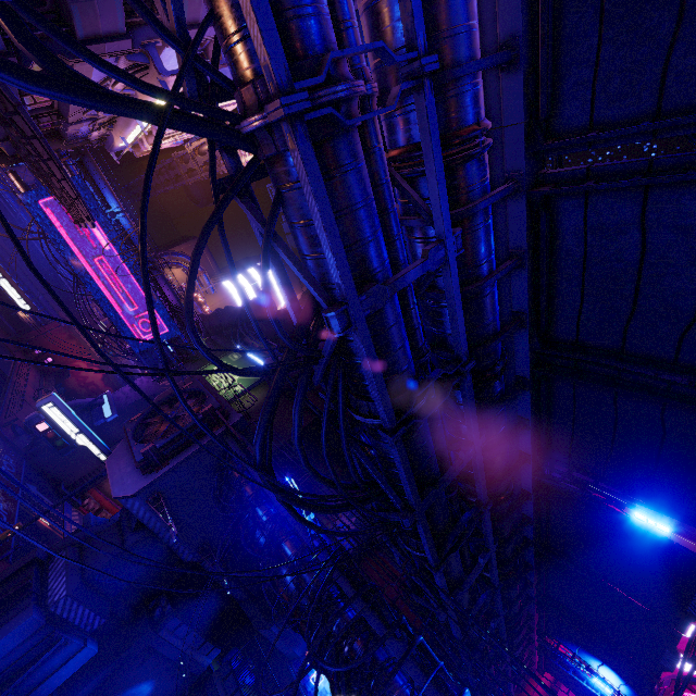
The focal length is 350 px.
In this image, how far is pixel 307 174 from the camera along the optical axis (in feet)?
12.9

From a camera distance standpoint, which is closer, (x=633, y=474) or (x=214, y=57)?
(x=214, y=57)

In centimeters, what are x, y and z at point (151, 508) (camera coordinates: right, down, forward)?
(-875, 715, 1551)

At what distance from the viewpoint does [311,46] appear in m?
3.86

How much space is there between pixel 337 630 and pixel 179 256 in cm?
5640

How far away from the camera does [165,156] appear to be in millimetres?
73875

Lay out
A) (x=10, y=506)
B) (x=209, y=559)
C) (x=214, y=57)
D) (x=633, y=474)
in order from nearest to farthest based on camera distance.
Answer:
(x=214, y=57), (x=633, y=474), (x=209, y=559), (x=10, y=506)

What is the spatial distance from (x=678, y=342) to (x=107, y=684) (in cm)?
2620

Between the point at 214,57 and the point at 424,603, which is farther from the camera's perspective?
the point at 424,603

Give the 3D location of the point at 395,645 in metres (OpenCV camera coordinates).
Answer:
(1.15, 7.22, 8.45)

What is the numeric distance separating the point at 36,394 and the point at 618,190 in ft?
170

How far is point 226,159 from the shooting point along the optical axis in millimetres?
5156

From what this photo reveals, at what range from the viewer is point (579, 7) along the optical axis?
201 inches

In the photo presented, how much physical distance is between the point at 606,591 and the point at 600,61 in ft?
51.4

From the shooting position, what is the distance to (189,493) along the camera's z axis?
1645 centimetres

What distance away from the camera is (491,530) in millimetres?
10398

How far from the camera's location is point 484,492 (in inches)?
368

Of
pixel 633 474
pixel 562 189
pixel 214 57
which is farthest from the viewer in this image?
pixel 633 474

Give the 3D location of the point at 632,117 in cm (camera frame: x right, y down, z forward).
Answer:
(439, -355, 538)

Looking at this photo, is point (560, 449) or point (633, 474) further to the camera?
point (560, 449)

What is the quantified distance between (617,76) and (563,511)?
39.2 feet

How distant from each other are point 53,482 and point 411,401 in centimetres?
3663

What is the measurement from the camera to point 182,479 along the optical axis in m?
16.0
